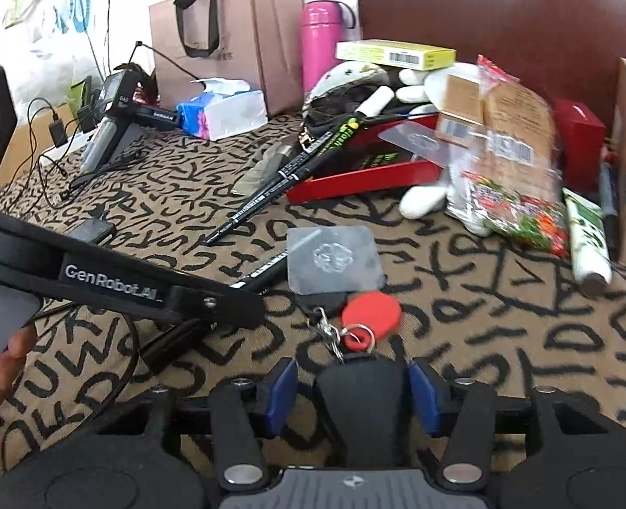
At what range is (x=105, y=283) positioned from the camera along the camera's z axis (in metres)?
0.11

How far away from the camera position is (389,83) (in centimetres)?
36.2

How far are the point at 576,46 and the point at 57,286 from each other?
519 millimetres

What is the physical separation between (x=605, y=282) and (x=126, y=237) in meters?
0.39

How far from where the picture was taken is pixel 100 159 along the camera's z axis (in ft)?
1.82

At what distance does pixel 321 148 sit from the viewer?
0.33 m

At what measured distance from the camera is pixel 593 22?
280 mm

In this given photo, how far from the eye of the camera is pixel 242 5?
47.5 centimetres

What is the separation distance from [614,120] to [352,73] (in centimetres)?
32.5

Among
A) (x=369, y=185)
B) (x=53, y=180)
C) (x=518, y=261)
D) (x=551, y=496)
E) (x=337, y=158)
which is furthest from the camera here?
(x=53, y=180)

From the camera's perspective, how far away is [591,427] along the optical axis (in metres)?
0.06

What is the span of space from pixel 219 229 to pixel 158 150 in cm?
35.1

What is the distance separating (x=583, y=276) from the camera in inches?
6.94

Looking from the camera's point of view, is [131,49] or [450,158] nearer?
[450,158]

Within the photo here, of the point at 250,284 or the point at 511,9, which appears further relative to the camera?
the point at 511,9

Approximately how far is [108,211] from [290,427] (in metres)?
0.35

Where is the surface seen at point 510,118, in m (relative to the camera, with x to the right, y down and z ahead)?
(0.159, -0.116, 0.263)

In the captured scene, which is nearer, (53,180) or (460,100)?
(460,100)

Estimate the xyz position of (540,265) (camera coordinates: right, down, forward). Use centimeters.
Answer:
(14.1, 0.5, 20.1)

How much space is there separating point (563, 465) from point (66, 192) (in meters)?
0.62

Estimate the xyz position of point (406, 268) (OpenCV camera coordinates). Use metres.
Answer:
(0.056, 0.008, 0.220)

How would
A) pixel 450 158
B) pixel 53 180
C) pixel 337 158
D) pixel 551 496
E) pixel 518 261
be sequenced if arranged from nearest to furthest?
pixel 551 496
pixel 518 261
pixel 450 158
pixel 337 158
pixel 53 180

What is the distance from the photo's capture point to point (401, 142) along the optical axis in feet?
0.81
